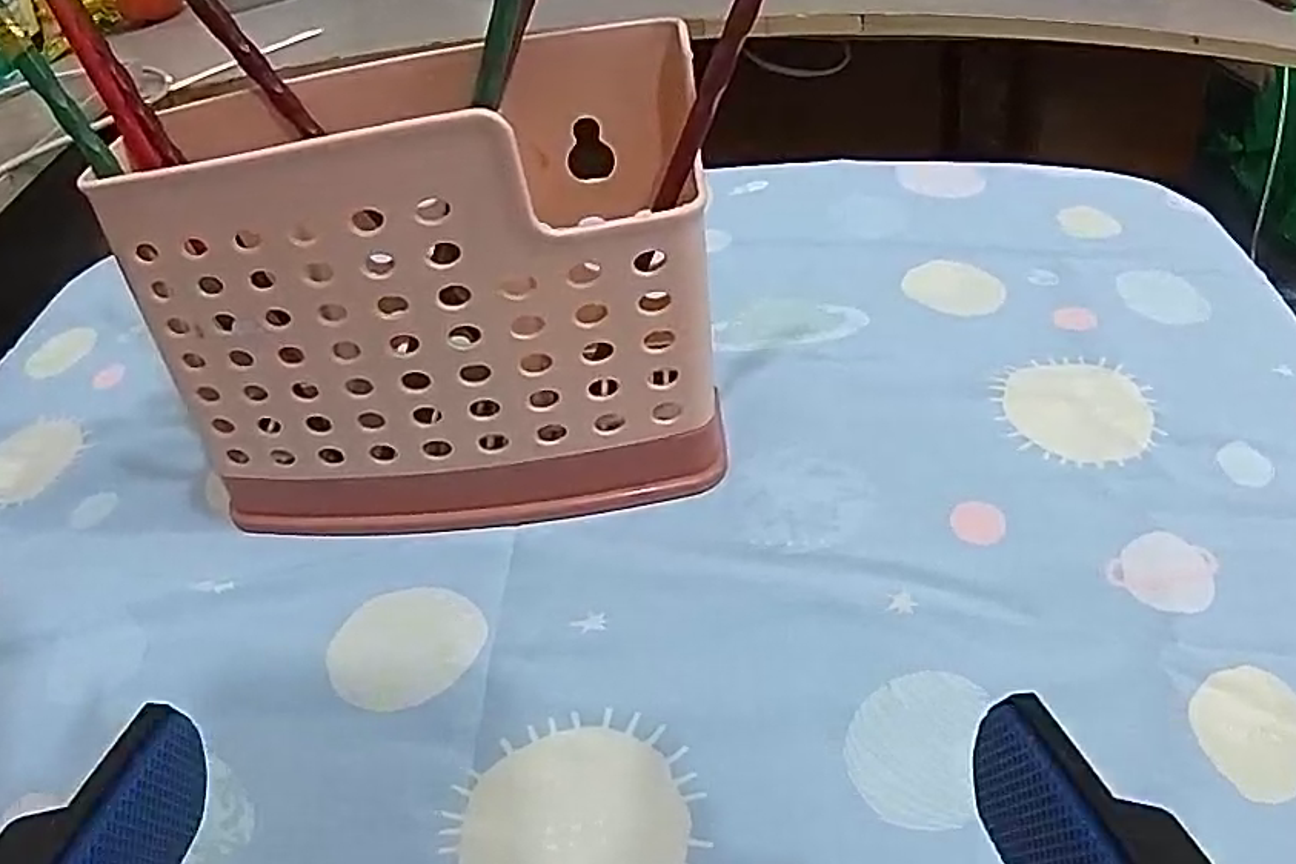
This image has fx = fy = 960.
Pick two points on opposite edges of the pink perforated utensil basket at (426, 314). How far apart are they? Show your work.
Physical size ~ 15.9 cm
Edges: (377, 60), (450, 526)
Apparent size = sqrt((450 - 377)**2 + (526 - 60)**2) = 472 px
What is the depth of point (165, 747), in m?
0.092
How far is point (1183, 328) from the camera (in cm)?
35.8
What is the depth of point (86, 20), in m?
0.262
